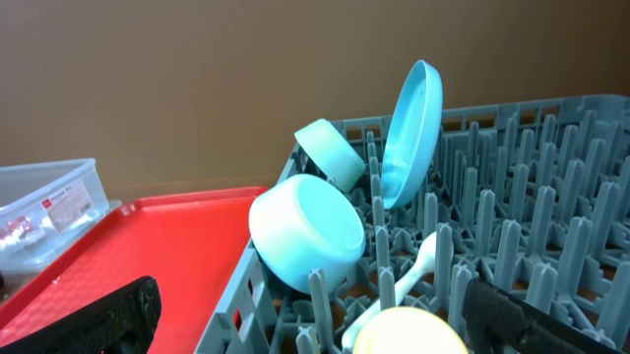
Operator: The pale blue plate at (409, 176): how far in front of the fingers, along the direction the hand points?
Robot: 22.9 centimeters
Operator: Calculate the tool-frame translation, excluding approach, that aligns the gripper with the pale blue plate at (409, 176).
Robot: 10.0 centimeters right, 6.6 centimeters down
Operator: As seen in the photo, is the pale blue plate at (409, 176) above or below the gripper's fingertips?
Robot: above
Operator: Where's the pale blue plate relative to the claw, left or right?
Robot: right
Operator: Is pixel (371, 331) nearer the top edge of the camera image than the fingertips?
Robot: no
